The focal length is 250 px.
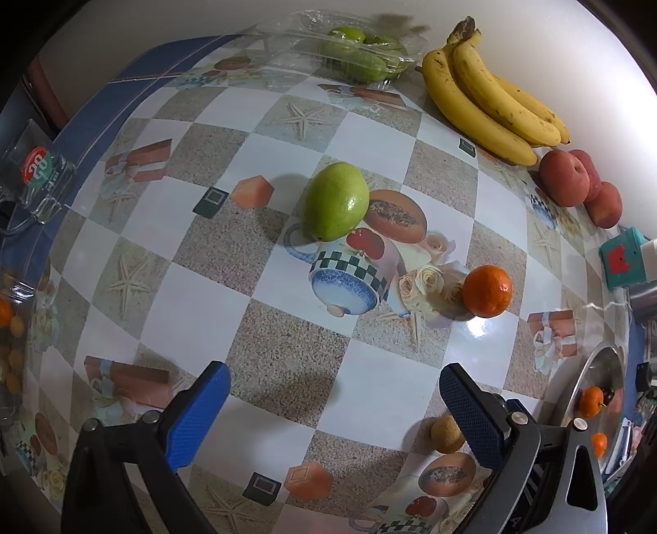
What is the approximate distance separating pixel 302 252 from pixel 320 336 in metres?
0.055

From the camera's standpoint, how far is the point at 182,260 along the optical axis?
15.1 cm

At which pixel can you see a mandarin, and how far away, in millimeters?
[488,291], 138 millimeters

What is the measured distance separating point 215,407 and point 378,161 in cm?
19.9

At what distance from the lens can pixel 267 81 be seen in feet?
0.645

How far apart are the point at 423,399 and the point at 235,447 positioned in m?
0.127

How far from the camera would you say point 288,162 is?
17.5 cm

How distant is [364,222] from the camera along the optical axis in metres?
0.172

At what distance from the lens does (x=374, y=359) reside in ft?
0.499

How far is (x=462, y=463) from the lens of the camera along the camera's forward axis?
0.459 ft

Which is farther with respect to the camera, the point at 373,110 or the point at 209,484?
the point at 373,110

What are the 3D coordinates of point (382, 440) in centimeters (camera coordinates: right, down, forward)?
(3.2, 9.7, 14.0)

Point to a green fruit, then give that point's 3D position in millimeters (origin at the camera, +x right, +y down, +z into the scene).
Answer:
(336,201), at (2, -49, 136)

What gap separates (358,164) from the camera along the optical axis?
18.1 centimetres

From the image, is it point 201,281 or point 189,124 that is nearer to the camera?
point 201,281

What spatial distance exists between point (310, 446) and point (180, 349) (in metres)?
0.103

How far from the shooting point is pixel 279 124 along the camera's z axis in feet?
0.593

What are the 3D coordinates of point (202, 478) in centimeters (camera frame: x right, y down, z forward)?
(-8.8, 12.8, 11.8)

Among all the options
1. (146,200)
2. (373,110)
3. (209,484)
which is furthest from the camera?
(373,110)

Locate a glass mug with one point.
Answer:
[37, 173]
